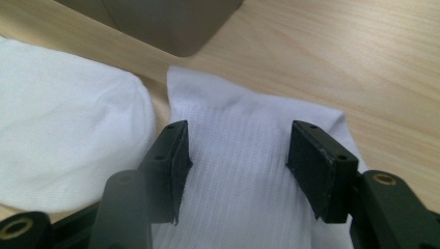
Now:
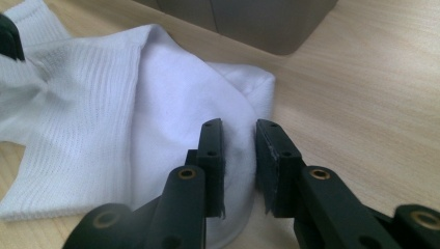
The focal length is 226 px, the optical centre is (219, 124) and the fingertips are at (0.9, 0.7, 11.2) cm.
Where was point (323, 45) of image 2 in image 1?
[225, 46]
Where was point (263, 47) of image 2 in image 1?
[164, 48]
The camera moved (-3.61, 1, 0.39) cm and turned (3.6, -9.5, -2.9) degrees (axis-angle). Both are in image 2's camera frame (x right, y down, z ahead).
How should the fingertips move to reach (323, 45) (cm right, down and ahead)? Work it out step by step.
In image 1: (225, 46)
Lens distortion: small
Corrected for the turn = (225, 46) rotated by (-3.6, 9.5, 2.9) degrees = (266, 62)
Parallax in x = 266 - 323 = -57 px
Pixels from centre = 266 - 219 = 47 px
Depth = (focal length * move right - pixels from centre * move ahead) / parallax = (226 * (-3.61) - 47 * 0.39) / (-57) = (-815.86 - 18.33) / (-57) = -834.19 / (-57) = 14.6 cm
Right of the camera = (x - centre x) * depth / focal length = (323 - 219) * 14.6 / 226 = 6.7 cm
Down from the camera = (y - centre y) * depth / focal length = (45 - 124) * 14.6 / 226 = -5.1 cm
From the fingertips = (right, down, depth) - fingertips = (6.7, -5.1, 14.6) - (0.9, 0.7, 11.2) = (5.8, -5.8, 3.4) cm
Between the fingers? no
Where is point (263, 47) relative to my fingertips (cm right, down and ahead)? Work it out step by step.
In image 1: (164, 48)
Lens distortion: small
Corrected for the turn = (164, 48) rotated by (-3.6, 9.5, 2.9) degrees = (207, 64)
Parallax in x = 207 - 263 = -56 px
Pixels from centre = 207 - 219 = -12 px
Depth = (focal length * move right - pixels from centre * move ahead) / parallax = (226 * (-3.61) - (-12) * 0.39) / (-56) = (-815.86 - (-4.68)) / (-56) = -811.18 / (-56) = 14.5 cm
Right of the camera = (x - centre x) * depth / focal length = (263 - 219) * 14.5 / 226 = 2.8 cm
Down from the camera = (y - centre y) * depth / focal length = (47 - 124) * 14.5 / 226 = -4.9 cm
From the fingertips = (right, down, depth) - fingertips = (2.8, -4.9, 14.5) - (0.9, 0.7, 11.2) = (1.9, -5.6, 3.3) cm
Between the fingers? no
